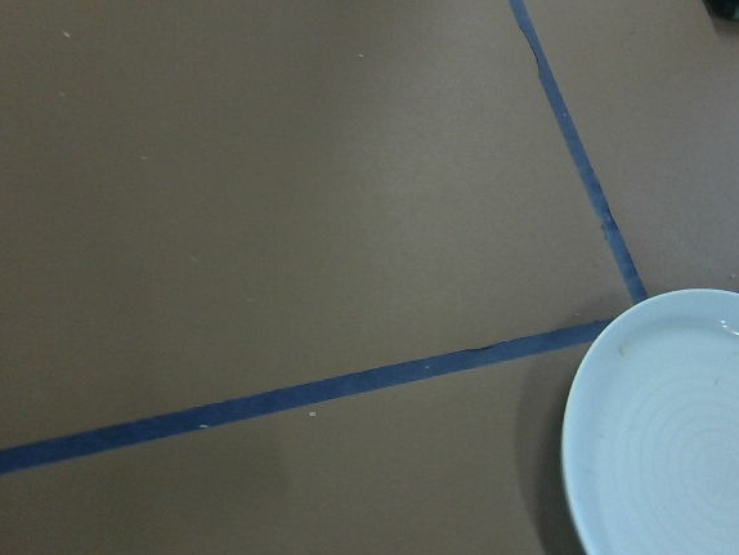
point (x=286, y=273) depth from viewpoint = 29.5 centimeters.
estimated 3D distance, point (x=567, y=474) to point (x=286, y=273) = 16.2 centimeters.
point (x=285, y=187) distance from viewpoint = 31.2 centimeters.
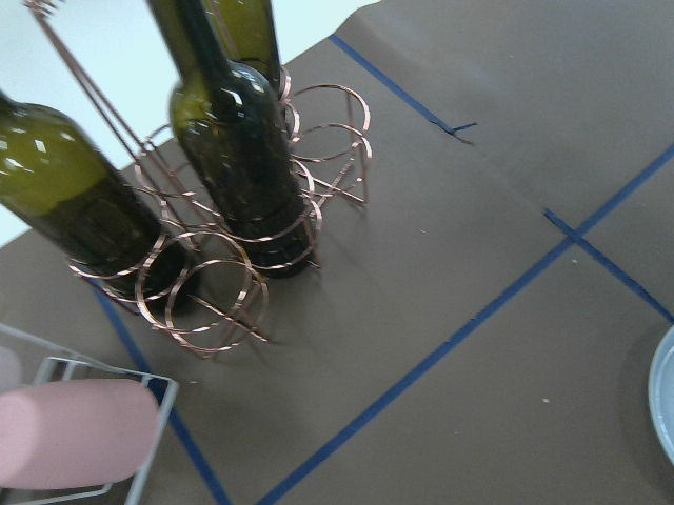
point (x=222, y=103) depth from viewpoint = 30.1 centimeters.
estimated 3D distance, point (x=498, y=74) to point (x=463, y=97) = 5.4 centimeters.
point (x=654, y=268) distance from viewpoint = 46.5 centimeters.
